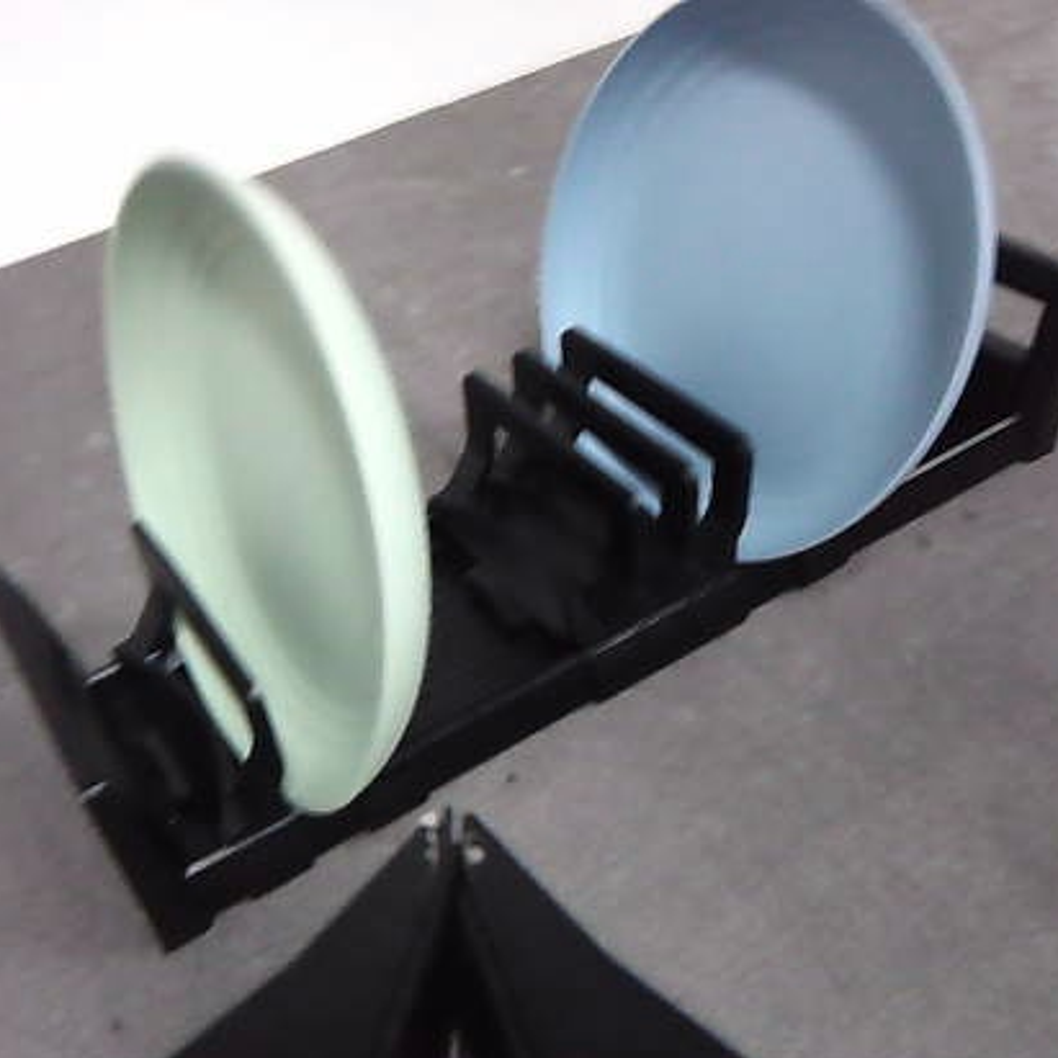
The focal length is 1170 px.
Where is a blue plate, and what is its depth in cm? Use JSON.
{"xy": [773, 207], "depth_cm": 43.0}
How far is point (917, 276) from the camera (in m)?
0.384
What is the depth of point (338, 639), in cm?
37.0
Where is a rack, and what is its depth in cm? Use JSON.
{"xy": [572, 585], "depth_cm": 42.9}
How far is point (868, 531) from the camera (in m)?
0.450
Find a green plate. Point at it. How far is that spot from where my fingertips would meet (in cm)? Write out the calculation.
Where the fingertips would meet: pixel (452, 855), depth ~ 13.3 cm
Green plate: pixel (263, 436), depth ~ 38.7 cm
Forward = object depth - fingertip depth = 38.7 - 13.3 = 25.4 cm
Right of the fingertips ~ -6.3 cm
Down from the fingertips ~ -8.8 cm
Total distance = sqrt(forward**2 + right**2 + down**2) = sqrt(25.4**2 + (-6.3)**2 + (-8.8)**2) = 27.6 cm
